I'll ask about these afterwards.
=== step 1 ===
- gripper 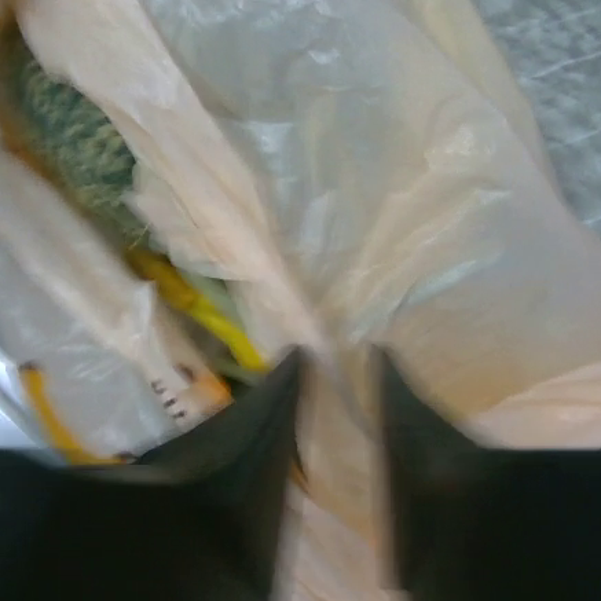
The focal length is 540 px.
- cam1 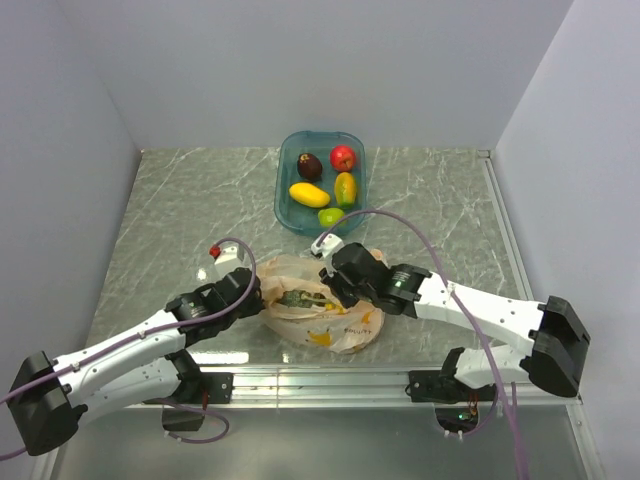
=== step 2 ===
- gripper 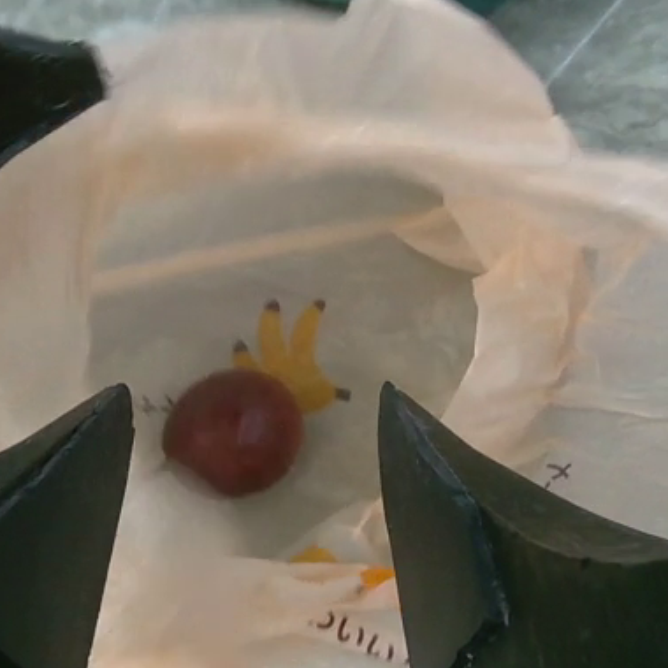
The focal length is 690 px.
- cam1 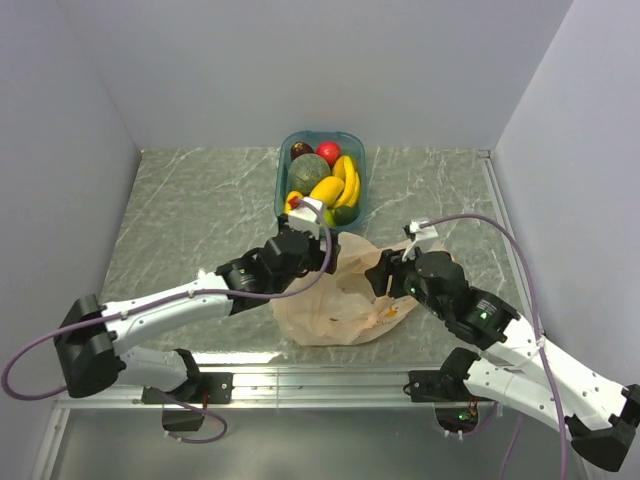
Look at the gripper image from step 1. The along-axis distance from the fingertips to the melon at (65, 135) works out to two inches.
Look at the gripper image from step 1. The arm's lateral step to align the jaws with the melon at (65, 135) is three inches left.
